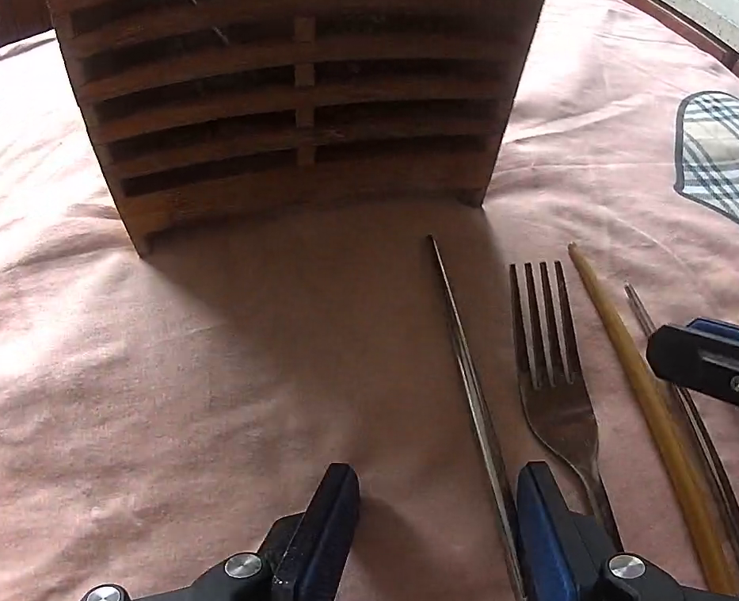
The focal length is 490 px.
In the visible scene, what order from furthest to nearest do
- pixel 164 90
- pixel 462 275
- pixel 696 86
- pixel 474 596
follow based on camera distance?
1. pixel 696 86
2. pixel 462 275
3. pixel 164 90
4. pixel 474 596

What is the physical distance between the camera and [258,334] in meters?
0.148

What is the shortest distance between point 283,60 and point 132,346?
0.097 m

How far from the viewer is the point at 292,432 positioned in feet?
0.426

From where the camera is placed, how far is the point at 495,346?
0.491 feet

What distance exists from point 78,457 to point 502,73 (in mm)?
178

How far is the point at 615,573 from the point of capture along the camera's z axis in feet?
0.208

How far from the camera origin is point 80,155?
0.207m

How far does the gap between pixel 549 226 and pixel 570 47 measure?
222 millimetres

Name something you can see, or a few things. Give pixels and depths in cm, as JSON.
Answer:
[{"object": "thin metal chopstick", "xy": [469, 353], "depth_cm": 14.7}, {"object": "slatted wooden utensil holder", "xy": [297, 67], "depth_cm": 13.3}, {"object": "fork", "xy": [548, 346], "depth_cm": 14.9}, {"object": "dark chopstick", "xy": [717, 465], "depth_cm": 12.2}, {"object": "wooden chopstick", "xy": [638, 369], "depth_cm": 14.2}]

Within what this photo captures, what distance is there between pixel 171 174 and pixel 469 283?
10.8cm

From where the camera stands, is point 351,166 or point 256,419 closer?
point 256,419

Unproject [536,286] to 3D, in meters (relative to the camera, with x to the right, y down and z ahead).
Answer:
(0.058, -0.006, 0.165)

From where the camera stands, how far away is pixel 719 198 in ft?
0.704

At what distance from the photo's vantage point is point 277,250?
6.69 inches

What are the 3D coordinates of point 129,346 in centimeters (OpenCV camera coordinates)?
(-7.8, 1.3, 14.3)

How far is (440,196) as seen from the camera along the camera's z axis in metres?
0.191
